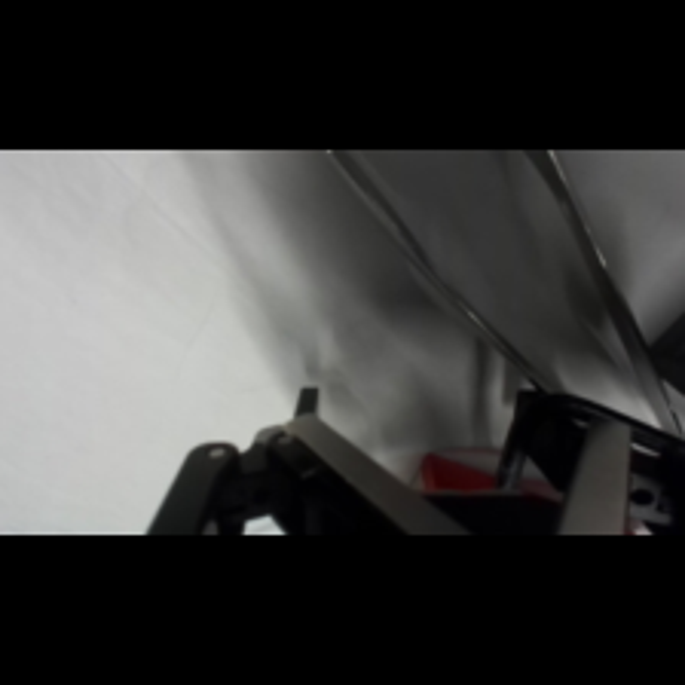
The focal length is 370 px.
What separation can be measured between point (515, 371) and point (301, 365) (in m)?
0.099

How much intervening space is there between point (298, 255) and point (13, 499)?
0.261m

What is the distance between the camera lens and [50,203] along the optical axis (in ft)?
0.535

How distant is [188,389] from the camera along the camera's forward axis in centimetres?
19.4

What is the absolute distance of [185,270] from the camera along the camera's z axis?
16.8cm

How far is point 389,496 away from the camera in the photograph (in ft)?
0.254

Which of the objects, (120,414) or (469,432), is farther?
(120,414)

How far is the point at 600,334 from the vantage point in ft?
0.512

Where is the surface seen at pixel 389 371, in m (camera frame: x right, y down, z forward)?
(0.022, 0.012, 0.175)

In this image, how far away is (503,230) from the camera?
14.5cm

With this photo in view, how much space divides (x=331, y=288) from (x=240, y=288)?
42mm

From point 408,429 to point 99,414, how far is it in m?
0.171

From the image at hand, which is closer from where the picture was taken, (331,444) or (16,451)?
(331,444)

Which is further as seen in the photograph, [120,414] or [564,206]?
[120,414]

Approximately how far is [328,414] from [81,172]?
0.153 meters

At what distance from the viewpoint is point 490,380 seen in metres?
0.171

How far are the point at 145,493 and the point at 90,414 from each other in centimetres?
6.0

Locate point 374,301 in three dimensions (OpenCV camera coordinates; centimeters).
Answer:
(1.4, -2.0, 16.3)

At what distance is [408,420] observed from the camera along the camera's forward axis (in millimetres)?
184

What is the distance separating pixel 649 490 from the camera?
0.104 meters

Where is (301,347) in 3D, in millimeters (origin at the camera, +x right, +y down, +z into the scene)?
(-20, 0, 176)

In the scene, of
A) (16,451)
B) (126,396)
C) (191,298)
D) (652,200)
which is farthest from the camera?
(16,451)

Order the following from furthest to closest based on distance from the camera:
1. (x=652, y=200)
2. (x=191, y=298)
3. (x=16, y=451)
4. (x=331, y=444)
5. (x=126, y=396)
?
(x=16, y=451) > (x=126, y=396) > (x=191, y=298) > (x=652, y=200) > (x=331, y=444)
